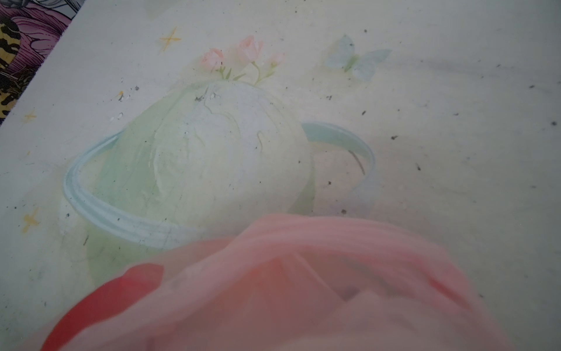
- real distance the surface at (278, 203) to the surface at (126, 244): 12.5 centimetres
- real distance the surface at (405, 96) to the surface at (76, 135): 30.8 centimetres
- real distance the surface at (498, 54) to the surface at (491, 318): 14.8 centimetres
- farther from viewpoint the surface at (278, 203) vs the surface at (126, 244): the surface at (126, 244)
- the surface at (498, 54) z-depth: 12.7 centimetres
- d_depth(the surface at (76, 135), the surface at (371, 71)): 6.2 centimetres
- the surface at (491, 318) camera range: 9.3 centimetres
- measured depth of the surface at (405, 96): 13.4 centimetres
